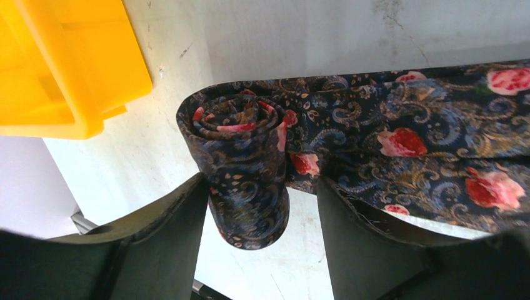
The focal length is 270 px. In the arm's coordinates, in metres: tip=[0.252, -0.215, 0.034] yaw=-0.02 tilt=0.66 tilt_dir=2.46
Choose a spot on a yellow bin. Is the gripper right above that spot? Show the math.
Yellow bin: pixel (74, 73)
Spot straight below the gripper: (262, 182)
Gap right in the image ≈ -0.103 m
Gap up in the image ≈ 0.054 m
Image right, in the arm's axes = (cos(yaw), sin(yaw)) = (cos(-0.02), sin(-0.02)) = (1.000, -0.020)
Image up, in the arm's axes = (-sin(yaw), cos(yaw)) = (0.020, 1.000)
Move = gap right · image right + gap up · image up = -0.103 · (1.000, -0.020) + 0.054 · (0.020, 1.000) = (-0.102, 0.056) m
Goal = tip + move = (0.252, -0.215) + (-0.102, 0.056) = (0.150, -0.159) m
Distance to move = √((-0.102)² + 0.056²) = 0.116 m
Lined up (within 0.02 m)? 0.116 ≥ 0.02, so no
